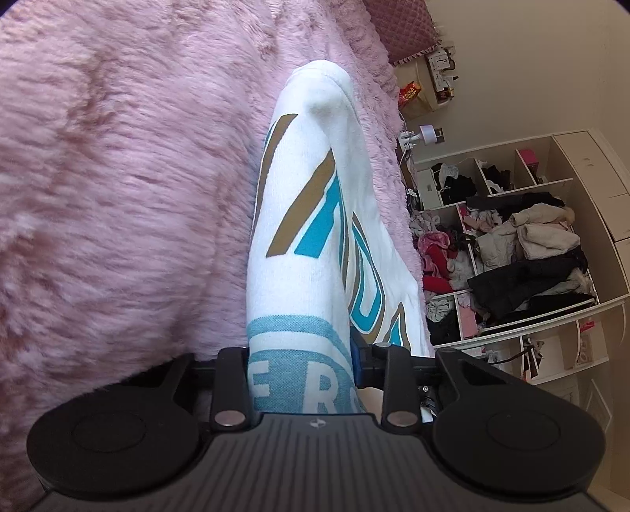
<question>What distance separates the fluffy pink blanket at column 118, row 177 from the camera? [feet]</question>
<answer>0.2 ft</answer>
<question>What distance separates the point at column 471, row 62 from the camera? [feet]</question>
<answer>5.2 ft</answer>
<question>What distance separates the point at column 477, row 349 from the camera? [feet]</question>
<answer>5.6 ft</answer>
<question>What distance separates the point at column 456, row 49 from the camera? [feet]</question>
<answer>5.1 ft</answer>
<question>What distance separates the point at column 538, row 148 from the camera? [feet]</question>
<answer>6.9 ft</answer>
